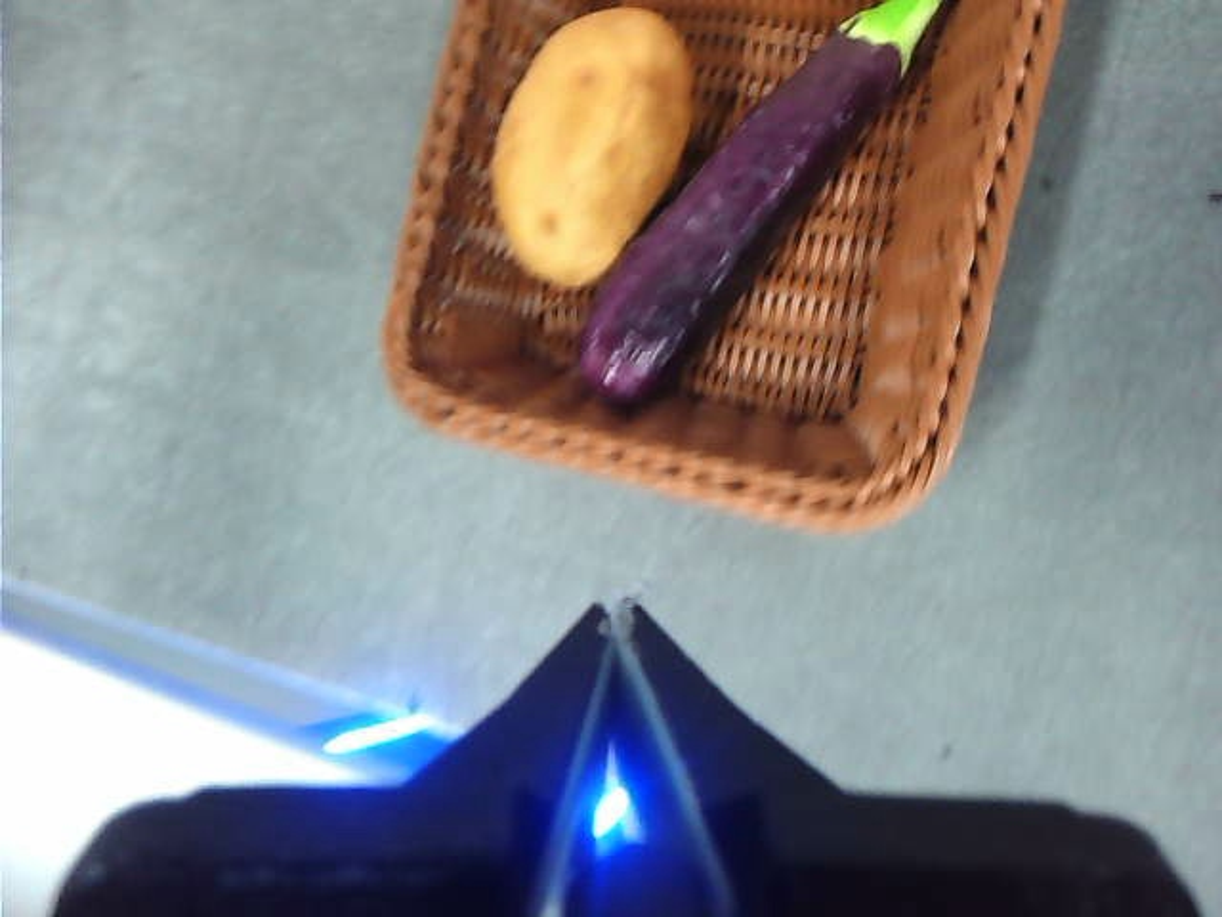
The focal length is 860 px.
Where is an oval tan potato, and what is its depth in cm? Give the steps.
Location: (592, 144)
Edge pixels: (508, 102), (671, 183)
Size in pixels = sqrt((671 - 508)^2 + (183 - 102)^2) = 182 px
Actual size: about 6.0 cm
Distance from the camera = focal length * actual size / size in pixels = 860 * 6.0 / 182 = 28.4 cm
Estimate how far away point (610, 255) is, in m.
0.29
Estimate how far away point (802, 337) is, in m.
0.32
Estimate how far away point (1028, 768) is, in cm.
29.6
